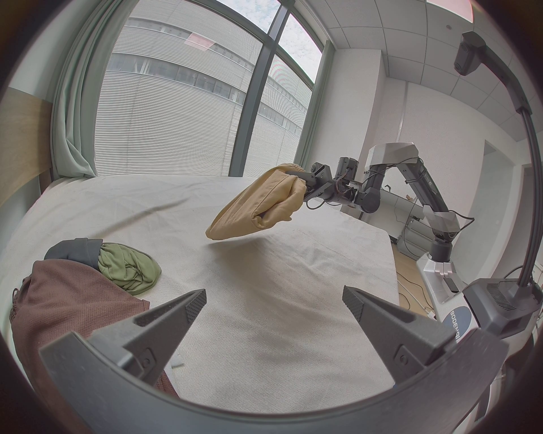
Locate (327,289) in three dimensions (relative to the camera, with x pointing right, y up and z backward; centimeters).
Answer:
(14.1, -18.2, -33.1)

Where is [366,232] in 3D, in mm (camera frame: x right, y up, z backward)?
(622, -96, -851)

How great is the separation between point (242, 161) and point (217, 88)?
766 millimetres

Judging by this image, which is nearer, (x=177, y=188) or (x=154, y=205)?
(x=154, y=205)

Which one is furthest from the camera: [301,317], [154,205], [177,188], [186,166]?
[186,166]

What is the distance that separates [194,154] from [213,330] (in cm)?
134.1

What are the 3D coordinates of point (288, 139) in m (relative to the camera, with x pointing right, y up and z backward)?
(0.238, 1.100, -1.915)

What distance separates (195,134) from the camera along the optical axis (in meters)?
1.07

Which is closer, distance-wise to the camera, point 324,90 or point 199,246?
point 199,246

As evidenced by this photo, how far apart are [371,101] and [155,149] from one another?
258.2 cm

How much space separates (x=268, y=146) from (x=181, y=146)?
1.04 meters

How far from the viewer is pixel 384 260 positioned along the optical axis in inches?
21.67

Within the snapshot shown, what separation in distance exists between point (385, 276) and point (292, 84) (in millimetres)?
2296

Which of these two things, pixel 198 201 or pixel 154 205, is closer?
pixel 154 205

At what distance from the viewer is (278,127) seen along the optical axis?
66.69 inches

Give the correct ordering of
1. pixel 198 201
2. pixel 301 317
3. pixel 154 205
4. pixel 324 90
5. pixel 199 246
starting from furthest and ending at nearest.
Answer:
pixel 324 90, pixel 198 201, pixel 154 205, pixel 199 246, pixel 301 317

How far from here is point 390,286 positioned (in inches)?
15.03

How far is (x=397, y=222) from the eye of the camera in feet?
6.86

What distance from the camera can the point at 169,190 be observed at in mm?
648

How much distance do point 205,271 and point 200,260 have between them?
0.113 ft

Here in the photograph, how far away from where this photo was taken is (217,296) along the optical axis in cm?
24.6

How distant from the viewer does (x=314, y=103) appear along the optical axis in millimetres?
1745

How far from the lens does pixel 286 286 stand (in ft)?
1.04
